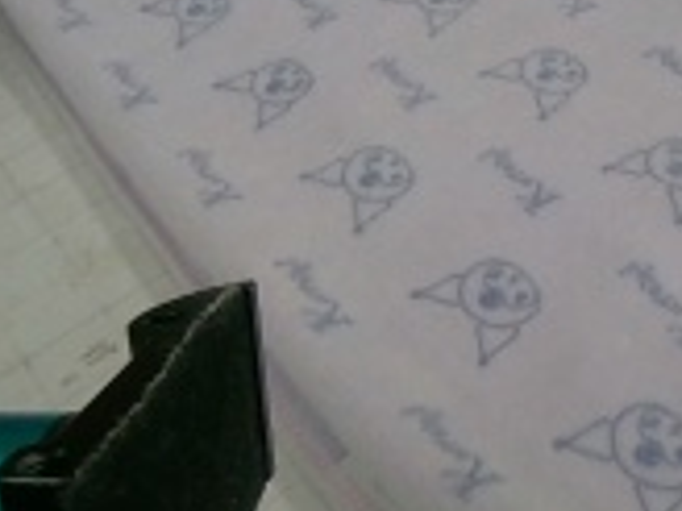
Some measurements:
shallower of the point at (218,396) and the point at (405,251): point at (218,396)
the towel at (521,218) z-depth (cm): 22
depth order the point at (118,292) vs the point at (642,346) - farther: point at (118,292)
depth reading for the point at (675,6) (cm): 26
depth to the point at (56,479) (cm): 7
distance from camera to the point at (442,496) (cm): 17
